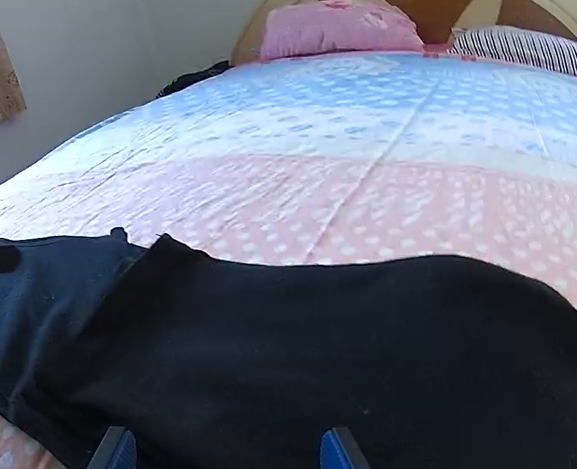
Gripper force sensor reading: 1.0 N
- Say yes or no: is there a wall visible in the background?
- Yes, at the upper left.
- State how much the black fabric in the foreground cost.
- Can't tell from the photo.
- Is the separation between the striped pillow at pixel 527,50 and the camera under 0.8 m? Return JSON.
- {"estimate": false}
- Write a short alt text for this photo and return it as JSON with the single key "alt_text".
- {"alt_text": "Dark clothing laid on a pastel patterned bed, with pillows at the far end."}
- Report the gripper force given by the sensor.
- 1.0 N
